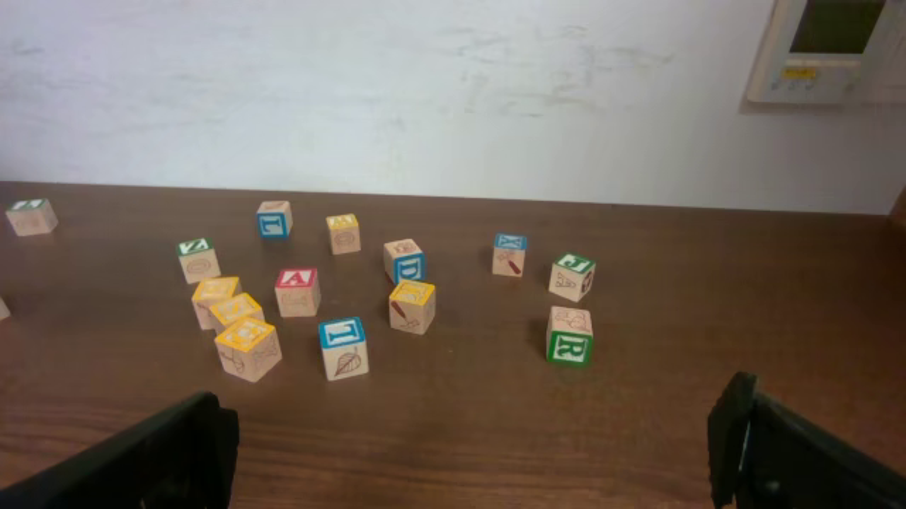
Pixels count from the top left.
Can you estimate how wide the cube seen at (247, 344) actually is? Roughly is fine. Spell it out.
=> Five centimetres.
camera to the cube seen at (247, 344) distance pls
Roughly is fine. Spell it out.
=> Thirty-two centimetres.
